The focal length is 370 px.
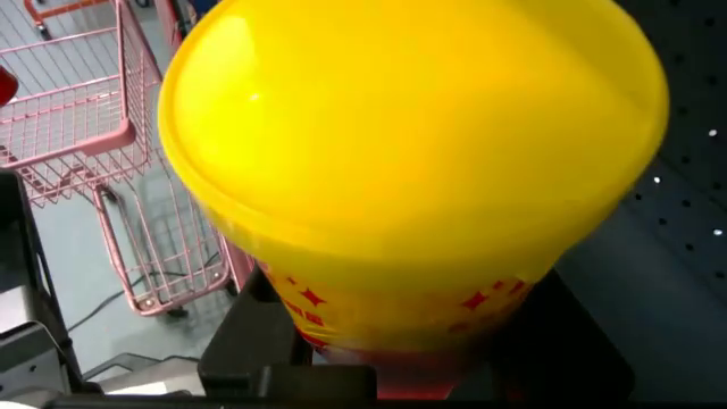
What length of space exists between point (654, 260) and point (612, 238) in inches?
1.23

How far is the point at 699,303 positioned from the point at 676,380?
0.060m

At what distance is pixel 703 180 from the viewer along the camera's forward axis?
254 mm

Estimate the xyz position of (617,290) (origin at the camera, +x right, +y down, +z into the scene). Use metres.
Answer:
(0.186, 0.062, 0.273)

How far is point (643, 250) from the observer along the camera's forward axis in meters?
0.287

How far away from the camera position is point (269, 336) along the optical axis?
0.256 feet

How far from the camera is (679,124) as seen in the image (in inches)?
9.94

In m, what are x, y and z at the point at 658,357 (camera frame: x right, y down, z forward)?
(0.199, 0.102, 0.251)

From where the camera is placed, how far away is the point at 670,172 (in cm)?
26.9

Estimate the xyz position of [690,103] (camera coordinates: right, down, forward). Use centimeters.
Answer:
(21.4, -6.6, 24.3)

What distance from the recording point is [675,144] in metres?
0.260

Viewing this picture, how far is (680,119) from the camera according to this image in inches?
9.86

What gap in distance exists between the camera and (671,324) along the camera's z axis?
0.259 m

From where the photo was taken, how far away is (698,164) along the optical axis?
0.253 metres
